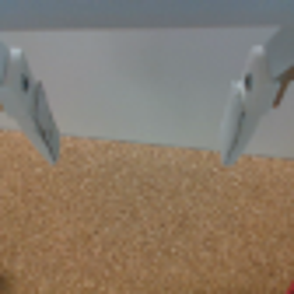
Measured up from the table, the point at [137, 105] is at 5 cm.
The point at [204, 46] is 13 cm above the table.
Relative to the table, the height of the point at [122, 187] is 0 cm.
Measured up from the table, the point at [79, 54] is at 11 cm.
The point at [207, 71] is 10 cm above the table.
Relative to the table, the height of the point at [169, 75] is 9 cm.
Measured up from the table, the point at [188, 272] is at 0 cm.
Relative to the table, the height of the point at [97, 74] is 9 cm.
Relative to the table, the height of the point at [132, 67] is 10 cm.
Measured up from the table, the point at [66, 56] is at 10 cm.
